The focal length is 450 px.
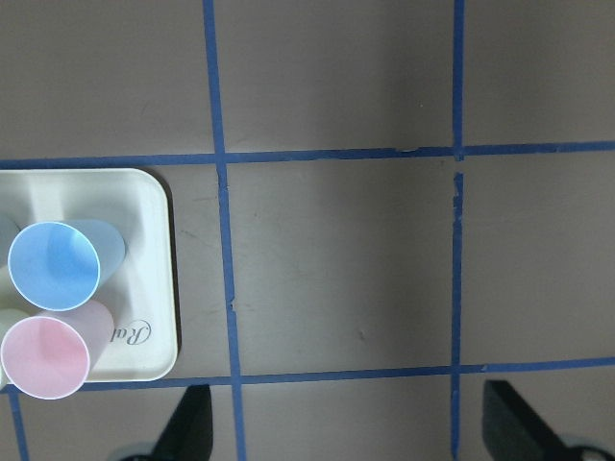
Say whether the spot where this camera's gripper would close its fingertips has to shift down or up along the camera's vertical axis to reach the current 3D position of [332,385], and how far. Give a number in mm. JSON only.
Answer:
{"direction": "down", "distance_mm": 112}

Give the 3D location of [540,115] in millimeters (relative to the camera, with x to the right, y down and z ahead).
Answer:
(233, -118, 450)

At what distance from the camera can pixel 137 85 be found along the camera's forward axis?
43.3 cm

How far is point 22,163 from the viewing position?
0.443m

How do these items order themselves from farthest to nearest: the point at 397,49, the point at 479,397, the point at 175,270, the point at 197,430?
the point at 479,397 > the point at 175,270 > the point at 397,49 > the point at 197,430

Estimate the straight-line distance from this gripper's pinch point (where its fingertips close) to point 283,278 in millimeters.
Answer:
313

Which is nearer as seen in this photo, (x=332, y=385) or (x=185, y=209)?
(x=185, y=209)

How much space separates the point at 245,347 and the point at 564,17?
0.465m

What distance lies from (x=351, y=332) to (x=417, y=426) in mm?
137

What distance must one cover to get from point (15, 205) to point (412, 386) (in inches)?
18.07

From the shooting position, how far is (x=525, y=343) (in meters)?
0.491

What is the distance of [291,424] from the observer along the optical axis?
1.638ft

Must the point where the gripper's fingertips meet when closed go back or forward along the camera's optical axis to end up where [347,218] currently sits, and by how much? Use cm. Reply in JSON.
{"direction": "forward", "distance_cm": 30.2}

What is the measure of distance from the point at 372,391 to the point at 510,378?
0.156 m

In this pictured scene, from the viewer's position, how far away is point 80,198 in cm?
44.8

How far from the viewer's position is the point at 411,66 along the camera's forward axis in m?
0.438

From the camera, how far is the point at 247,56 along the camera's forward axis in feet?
1.418

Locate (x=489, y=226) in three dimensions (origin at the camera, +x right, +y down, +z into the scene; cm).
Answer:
(18.8, -0.6, 46.8)

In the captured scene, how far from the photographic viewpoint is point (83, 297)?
390 millimetres

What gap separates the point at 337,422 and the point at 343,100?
34.9 centimetres

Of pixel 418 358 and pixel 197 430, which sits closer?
pixel 197 430

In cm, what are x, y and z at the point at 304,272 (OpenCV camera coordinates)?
(-0.6, 4.2, 47.0)

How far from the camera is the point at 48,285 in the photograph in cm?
40.3

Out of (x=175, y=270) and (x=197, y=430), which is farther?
(x=175, y=270)

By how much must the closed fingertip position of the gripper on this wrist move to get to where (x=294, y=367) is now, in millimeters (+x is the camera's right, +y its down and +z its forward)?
(-30, 91, 328)

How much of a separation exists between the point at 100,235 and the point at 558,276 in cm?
46.5

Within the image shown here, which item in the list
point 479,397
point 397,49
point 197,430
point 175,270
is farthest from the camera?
point 479,397
